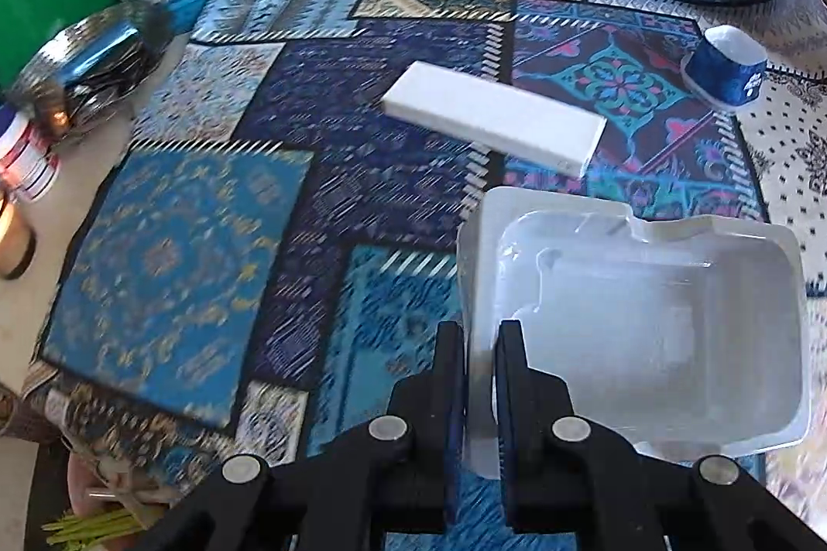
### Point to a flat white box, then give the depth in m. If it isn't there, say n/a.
column 493, row 117, 0.325 m

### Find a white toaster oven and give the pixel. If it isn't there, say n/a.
n/a

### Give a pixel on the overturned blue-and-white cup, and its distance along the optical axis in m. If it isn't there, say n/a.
column 725, row 63, 0.331 m

